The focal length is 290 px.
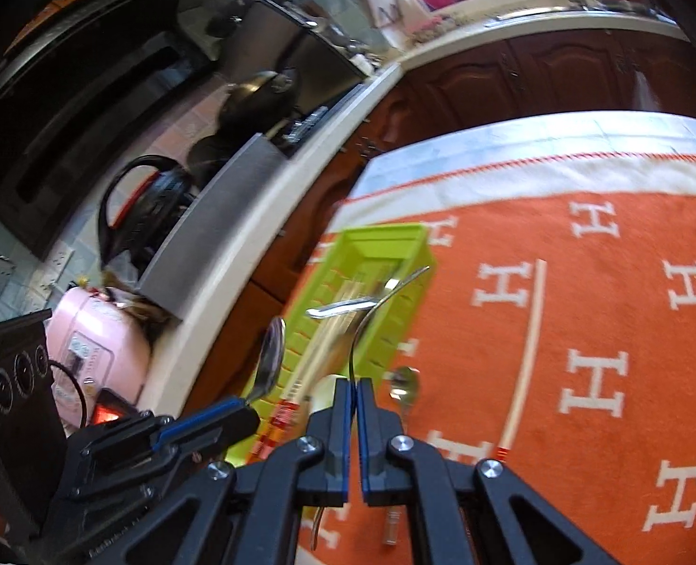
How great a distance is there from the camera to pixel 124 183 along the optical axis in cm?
65.7

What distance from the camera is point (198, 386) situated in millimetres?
359

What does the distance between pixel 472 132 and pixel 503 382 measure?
0.401m

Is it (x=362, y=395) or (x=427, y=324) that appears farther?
(x=427, y=324)

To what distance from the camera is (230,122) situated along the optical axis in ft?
2.007

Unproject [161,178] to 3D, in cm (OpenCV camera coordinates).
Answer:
(-38.1, -22.5, 47.7)

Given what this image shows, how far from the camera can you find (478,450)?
15.3 centimetres

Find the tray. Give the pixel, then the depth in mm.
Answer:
(384, 236), 299 mm

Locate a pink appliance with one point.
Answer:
[96, 340]

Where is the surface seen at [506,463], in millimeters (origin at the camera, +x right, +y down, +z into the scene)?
(101, 112, 136)

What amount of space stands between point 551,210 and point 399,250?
166 millimetres

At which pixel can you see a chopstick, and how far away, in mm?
[528, 349], 171 mm

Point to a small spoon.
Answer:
[405,387]

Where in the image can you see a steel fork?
(374, 302)

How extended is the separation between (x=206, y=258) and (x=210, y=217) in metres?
0.066

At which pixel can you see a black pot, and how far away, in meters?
(153, 207), 0.451 meters

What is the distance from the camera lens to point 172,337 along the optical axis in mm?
383

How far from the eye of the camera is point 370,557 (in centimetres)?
13.8

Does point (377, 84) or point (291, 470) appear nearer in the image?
point (291, 470)

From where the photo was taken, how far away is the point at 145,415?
0.131m

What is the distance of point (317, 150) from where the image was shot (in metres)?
0.493

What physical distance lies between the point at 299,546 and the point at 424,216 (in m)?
0.373
